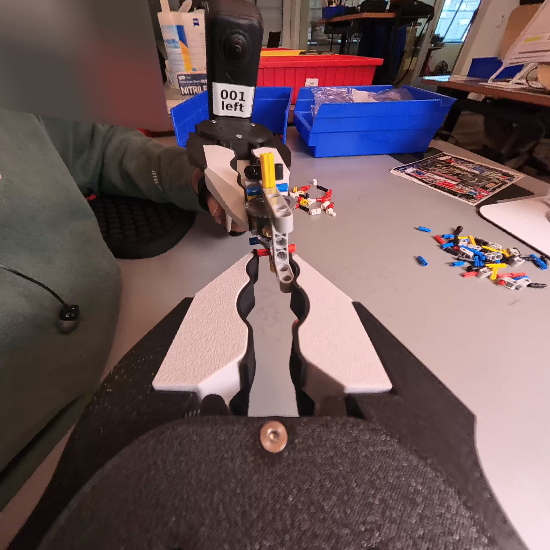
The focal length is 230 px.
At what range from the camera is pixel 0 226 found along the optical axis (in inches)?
6.33

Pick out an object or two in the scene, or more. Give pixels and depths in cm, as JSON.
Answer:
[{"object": "grey holed beam", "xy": [281, 256], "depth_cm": 12.2}, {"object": "instruction booklet", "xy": [455, 175], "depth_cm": 45.3}, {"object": "green sleeve", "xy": [119, 160], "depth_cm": 31.0}]

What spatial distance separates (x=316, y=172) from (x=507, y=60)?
30.8 centimetres

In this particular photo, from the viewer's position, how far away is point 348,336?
7.8 centimetres

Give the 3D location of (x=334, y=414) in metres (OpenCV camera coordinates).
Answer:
(0.015, 0.034, 0.056)

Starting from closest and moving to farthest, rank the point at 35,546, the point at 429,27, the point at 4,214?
the point at 35,546, the point at 4,214, the point at 429,27

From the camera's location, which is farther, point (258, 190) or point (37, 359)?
point (37, 359)

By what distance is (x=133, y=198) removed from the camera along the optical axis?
13.65 inches

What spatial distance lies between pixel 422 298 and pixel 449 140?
11.638 ft

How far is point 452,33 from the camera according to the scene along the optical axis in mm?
4214

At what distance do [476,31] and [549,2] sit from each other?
5.12 m

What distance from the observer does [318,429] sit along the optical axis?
0.166 feet

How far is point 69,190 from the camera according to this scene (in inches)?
9.08

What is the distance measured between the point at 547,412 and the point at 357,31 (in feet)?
12.53

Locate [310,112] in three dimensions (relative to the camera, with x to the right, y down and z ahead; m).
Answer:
(0.096, -0.436, 0.618)

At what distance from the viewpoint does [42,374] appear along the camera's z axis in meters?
0.16

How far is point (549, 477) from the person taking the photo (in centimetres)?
14.2

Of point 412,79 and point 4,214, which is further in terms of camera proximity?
point 412,79
